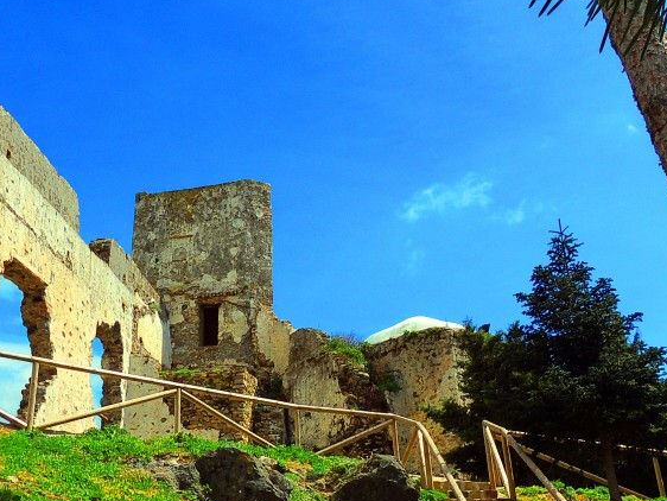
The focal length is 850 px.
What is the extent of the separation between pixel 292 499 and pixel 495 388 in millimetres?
4764

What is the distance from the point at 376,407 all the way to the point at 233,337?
4.23 m

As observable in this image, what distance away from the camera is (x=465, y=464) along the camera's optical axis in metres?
14.7

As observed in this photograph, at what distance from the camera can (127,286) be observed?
18.5 metres

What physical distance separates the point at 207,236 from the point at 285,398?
496 cm

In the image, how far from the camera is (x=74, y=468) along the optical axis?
7874 millimetres

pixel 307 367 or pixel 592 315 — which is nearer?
pixel 592 315

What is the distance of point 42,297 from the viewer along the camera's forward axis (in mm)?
13418

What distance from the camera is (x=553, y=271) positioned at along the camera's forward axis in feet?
43.4

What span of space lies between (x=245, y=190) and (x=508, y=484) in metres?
13.7

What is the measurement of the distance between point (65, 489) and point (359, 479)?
3.76 meters

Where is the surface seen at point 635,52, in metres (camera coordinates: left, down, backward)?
(-2.10, -1.38, -5.95)

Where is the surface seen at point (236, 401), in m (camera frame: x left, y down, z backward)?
(1.74, 2.69, -15.34)

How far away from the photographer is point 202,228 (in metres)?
22.4

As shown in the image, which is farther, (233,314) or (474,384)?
(233,314)

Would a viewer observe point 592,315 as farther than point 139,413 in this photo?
No

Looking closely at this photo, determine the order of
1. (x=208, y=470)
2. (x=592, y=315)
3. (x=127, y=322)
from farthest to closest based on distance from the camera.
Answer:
(x=127, y=322) → (x=592, y=315) → (x=208, y=470)

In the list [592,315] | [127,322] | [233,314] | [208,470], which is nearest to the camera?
[208,470]

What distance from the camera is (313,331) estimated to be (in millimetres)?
20804

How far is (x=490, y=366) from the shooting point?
14.3m

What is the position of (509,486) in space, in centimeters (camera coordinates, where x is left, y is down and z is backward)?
(-211, 282, -1055)

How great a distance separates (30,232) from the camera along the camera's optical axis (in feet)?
43.1

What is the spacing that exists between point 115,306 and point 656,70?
43.9 ft
